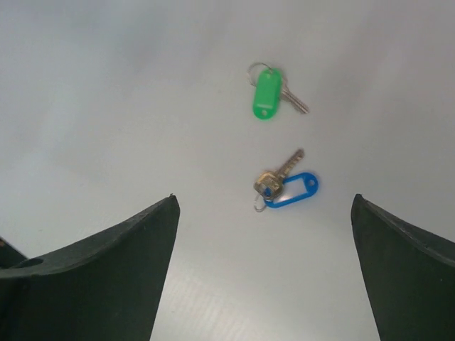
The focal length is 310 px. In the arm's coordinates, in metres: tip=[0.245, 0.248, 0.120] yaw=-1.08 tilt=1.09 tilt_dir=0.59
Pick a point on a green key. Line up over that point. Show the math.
Green key: pixel (269, 83)
Spot straight below the gripper: (289, 215)
Gap right in the image ≈ -0.015 m
Gap up in the image ≈ 0.118 m
Image right, in the arm's axes = (cos(yaw), sin(yaw)) = (cos(-1.08), sin(-1.08)) = (0.471, -0.882)
Image up, in the arm's axes = (-sin(yaw), cos(yaw)) = (0.882, 0.471)
Move = gap right × image right + gap up × image up = -0.015 × (0.471, -0.882) + 0.118 × (0.882, 0.471) = (0.097, 0.069) m
Target = tip + move = (0.245, 0.248) + (0.097, 0.069) = (0.342, 0.317) m
Length of the move = √(0.097² + 0.069²) = 0.119 m
Lined up to begin with (within 0.02 m)? 0.119 ≥ 0.02, so no
